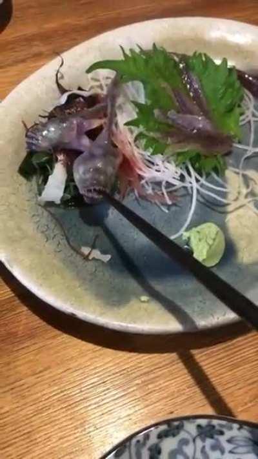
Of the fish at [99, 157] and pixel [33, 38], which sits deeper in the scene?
Pixel [33, 38]
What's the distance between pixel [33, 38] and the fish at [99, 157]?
15.6 centimetres
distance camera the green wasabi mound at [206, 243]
65.7 centimetres
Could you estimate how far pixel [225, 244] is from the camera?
66.7 centimetres
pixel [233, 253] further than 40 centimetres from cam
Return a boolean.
True
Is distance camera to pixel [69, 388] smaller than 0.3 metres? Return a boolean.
False
